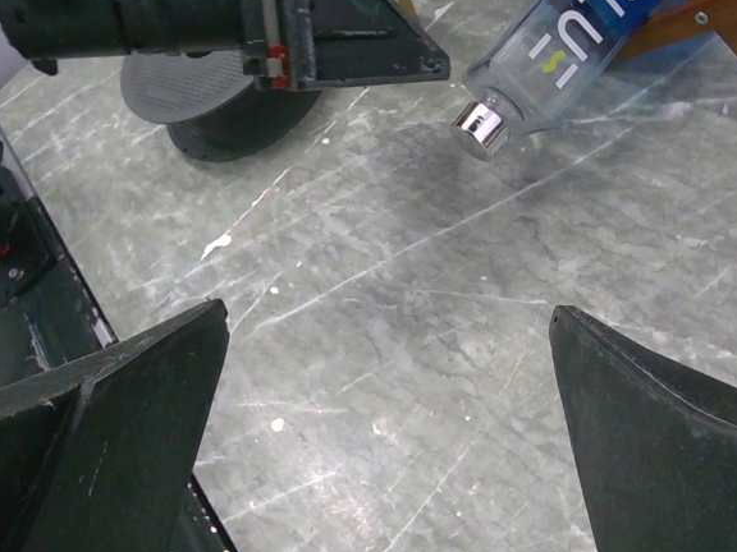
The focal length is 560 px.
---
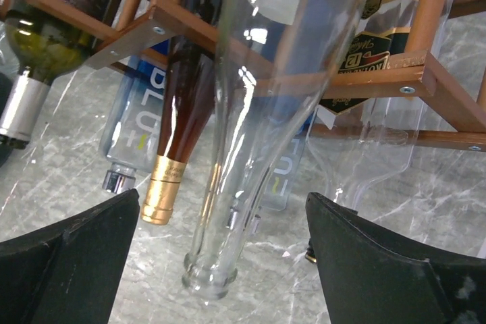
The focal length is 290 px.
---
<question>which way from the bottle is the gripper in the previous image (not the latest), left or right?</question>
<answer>left</answer>
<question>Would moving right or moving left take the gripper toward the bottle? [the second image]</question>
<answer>left</answer>
